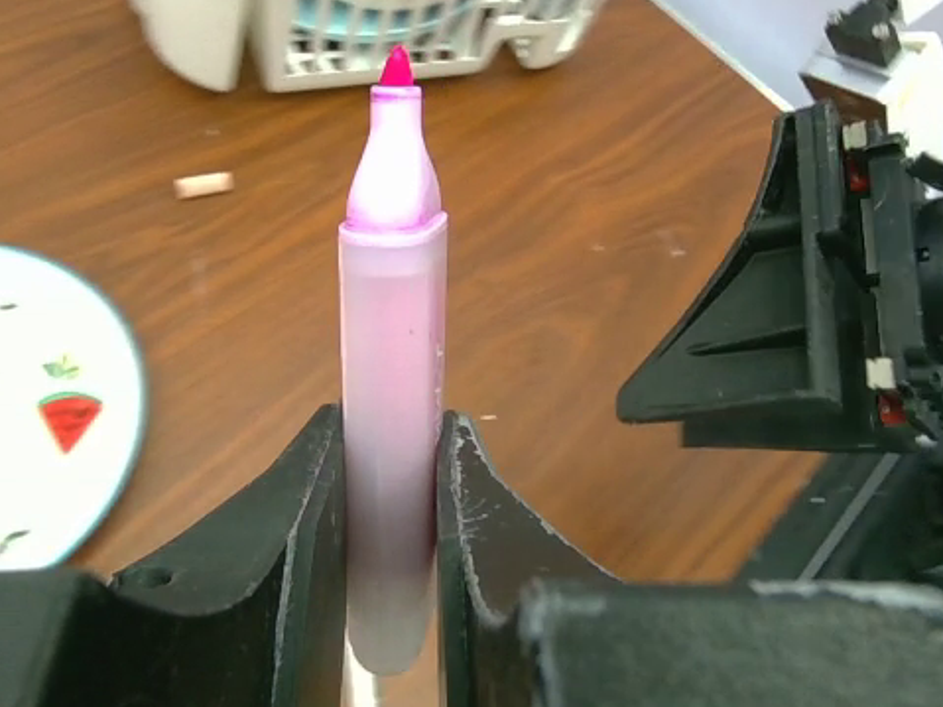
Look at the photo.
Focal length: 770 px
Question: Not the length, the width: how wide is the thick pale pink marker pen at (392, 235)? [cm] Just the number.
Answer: 1.5

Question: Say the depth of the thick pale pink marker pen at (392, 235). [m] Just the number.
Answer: 0.108

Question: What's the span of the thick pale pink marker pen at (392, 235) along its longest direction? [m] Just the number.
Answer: 0.105

